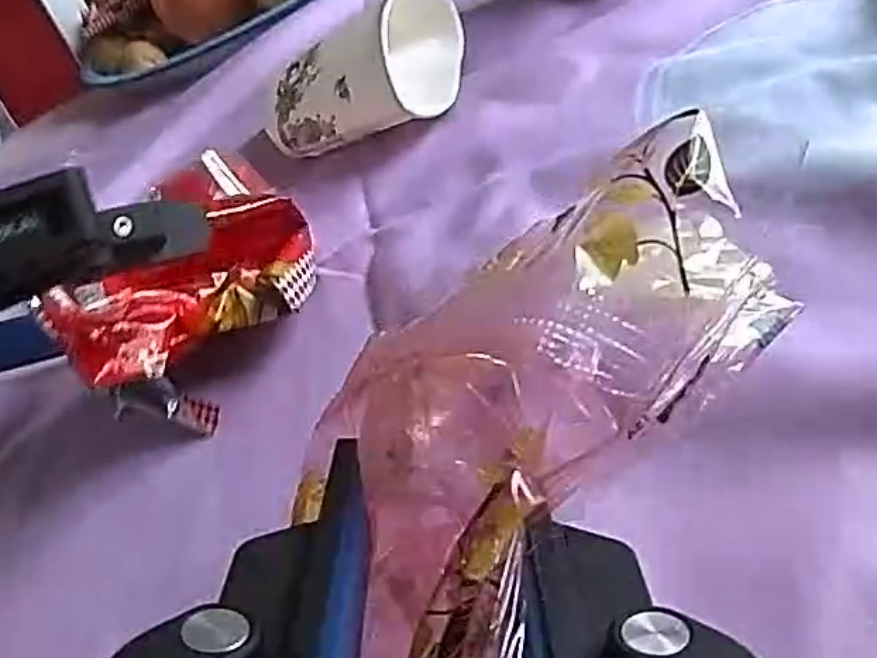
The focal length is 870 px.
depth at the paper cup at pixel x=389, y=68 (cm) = 36
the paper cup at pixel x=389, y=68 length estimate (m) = 0.10
